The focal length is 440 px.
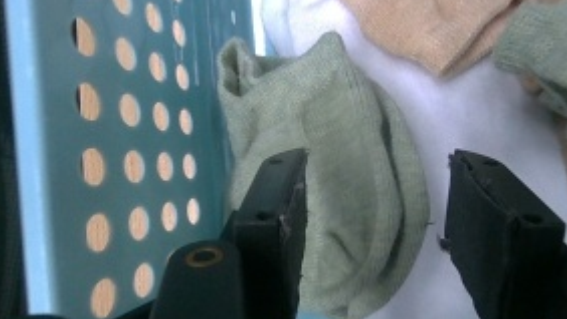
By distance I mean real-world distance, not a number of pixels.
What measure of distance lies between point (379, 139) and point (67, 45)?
0.08 metres

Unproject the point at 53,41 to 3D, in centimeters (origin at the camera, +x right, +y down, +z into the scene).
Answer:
(-4.8, -2.5, 9.9)

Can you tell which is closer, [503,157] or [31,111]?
[31,111]

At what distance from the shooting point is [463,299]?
0.13 metres

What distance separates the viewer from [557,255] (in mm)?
66

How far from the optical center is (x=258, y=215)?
0.08 meters

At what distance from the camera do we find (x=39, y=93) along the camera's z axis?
0.09 meters

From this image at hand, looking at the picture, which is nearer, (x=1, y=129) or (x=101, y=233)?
(x=101, y=233)

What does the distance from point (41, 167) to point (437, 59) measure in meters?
0.10

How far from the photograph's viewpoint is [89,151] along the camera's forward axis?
105 millimetres

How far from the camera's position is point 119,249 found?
0.11 m

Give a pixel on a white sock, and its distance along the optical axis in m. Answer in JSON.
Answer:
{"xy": [497, 115], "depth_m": 0.131}

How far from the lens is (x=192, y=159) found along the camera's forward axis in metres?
0.15

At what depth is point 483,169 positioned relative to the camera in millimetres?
86

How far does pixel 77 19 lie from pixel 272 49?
72 mm

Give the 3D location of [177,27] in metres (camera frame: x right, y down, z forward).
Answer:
(-0.035, -0.044, 0.151)

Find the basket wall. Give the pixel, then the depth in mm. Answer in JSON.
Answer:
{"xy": [129, 77], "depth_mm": 123}

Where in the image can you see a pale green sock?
(342,187)

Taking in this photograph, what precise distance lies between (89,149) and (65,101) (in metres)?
0.01

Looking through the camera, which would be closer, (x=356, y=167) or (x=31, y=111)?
(x=31, y=111)
